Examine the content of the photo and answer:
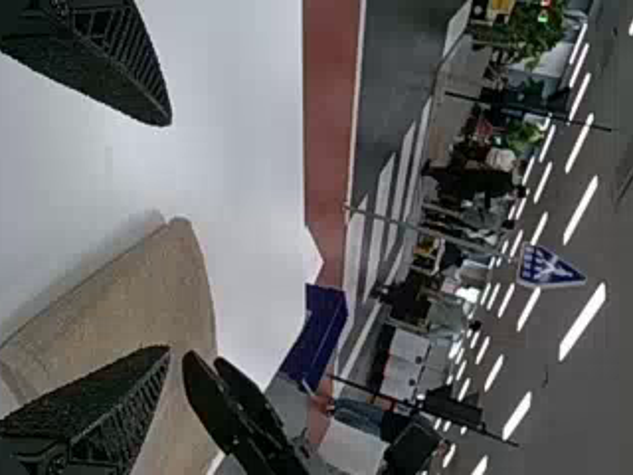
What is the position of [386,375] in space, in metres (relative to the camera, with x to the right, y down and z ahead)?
(1.298, 2.534, 7.830)

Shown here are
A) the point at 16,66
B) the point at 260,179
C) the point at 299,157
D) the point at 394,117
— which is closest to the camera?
the point at 16,66

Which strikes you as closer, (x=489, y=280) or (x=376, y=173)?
(x=376, y=173)

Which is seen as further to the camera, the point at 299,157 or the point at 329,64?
the point at 329,64

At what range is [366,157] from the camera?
3.862 m

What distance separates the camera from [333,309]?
90.02 inches

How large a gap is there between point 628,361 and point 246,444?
4.447 m

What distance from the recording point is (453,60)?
645.8cm

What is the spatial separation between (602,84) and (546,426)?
551.7 centimetres

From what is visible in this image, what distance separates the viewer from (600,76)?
22.887ft

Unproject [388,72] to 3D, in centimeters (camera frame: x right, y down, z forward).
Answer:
(62.9, -143.7, 367.8)

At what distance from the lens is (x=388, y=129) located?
422.5 centimetres

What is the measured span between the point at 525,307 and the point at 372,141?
14.829 feet

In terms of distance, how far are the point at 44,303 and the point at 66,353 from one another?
0.124 feet

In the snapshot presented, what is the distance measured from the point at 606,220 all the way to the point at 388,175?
9.110 ft

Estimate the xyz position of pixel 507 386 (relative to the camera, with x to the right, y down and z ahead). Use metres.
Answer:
(2.997, 2.348, 6.535)

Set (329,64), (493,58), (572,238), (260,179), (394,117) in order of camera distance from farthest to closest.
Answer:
(493,58) → (572,238) → (394,117) → (329,64) → (260,179)

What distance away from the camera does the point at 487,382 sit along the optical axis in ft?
24.079

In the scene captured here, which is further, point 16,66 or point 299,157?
point 299,157

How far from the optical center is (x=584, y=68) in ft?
25.900

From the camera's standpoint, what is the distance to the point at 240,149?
478 millimetres

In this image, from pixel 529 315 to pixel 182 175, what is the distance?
714.6 cm

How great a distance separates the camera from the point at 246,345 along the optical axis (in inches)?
25.90
